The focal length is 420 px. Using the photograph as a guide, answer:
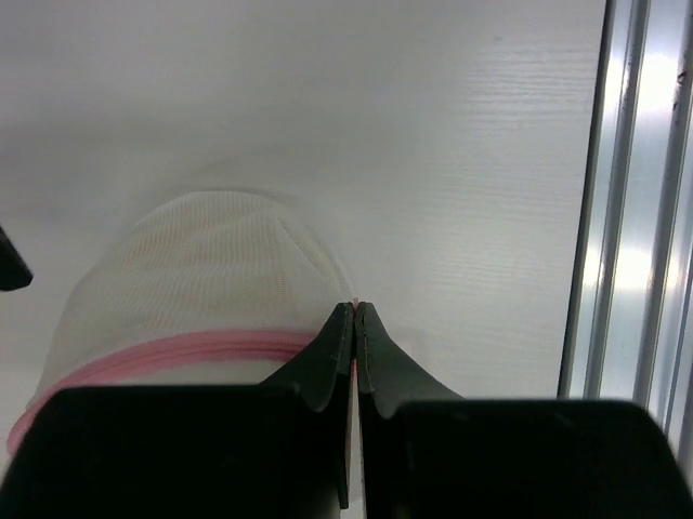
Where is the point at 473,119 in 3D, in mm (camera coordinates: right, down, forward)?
(75, -87, 259)

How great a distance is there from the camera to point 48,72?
285 millimetres

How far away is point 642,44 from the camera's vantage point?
244 millimetres

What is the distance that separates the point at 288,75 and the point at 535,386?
0.255 meters

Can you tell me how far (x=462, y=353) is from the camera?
274mm

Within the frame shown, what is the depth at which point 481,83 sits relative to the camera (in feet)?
0.841

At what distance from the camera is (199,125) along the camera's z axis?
0.910 feet

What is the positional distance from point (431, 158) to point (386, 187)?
0.033m

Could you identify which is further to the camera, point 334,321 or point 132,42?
point 132,42

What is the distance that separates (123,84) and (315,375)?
28.2 centimetres

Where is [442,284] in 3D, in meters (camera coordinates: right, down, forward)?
(0.058, 0.016, 0.271)

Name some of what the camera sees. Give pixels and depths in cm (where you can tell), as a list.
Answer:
- white table [433, 130]: 26.2 cm
- laundry bag [207, 271]

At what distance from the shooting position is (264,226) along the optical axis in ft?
0.857

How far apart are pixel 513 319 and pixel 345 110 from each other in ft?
0.558

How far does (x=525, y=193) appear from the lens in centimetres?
26.0

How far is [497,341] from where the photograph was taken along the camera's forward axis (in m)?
0.271

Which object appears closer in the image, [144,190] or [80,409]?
[80,409]

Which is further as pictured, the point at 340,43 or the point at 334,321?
the point at 340,43
